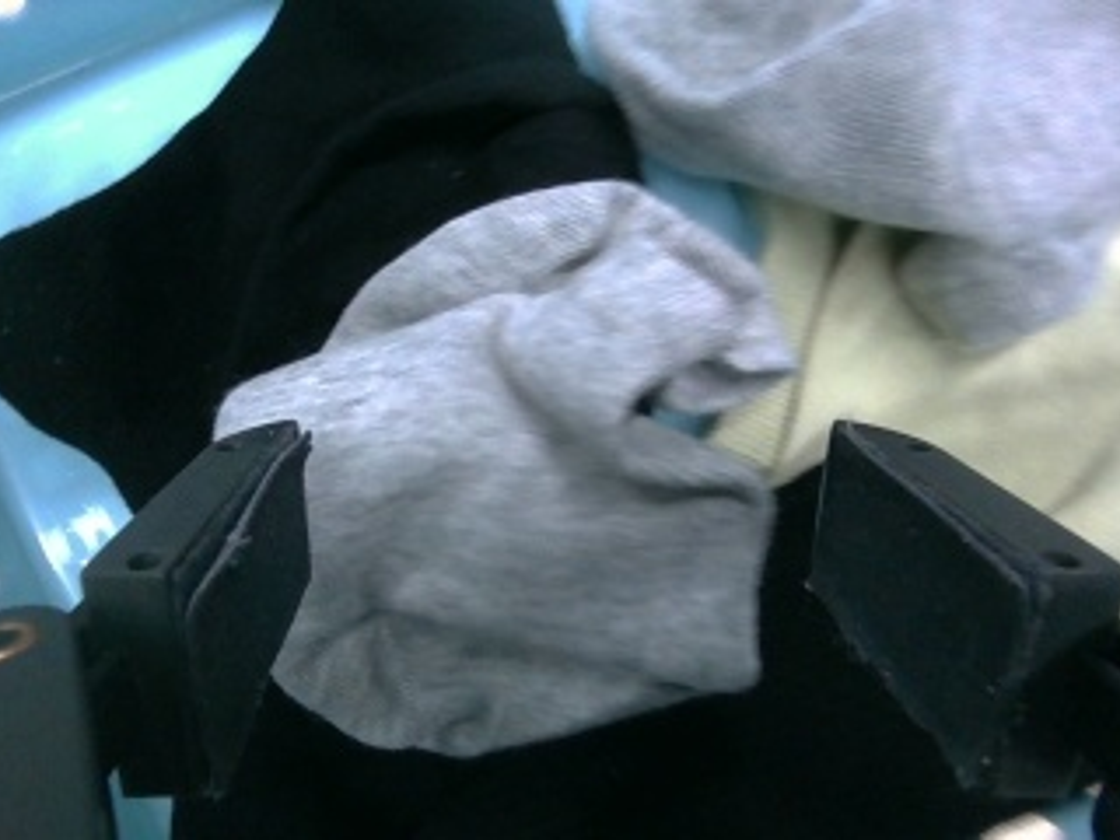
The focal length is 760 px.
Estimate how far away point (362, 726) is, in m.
0.106
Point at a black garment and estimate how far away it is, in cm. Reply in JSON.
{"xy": [411, 110], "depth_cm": 13.5}
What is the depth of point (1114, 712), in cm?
6.1
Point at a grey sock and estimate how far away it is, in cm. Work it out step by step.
Pixel: (537, 533)
Edge pixels: (464, 220), (581, 724)
Size in the image = √((581 − 464)² + (724 − 220)²) = 517 px
Actual size ≈ 7.2 cm
Distance from the camera = focal length × actual size / size in the image = 760 × 7.2 / 517 = 10.6 cm
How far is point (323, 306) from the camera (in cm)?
13.8
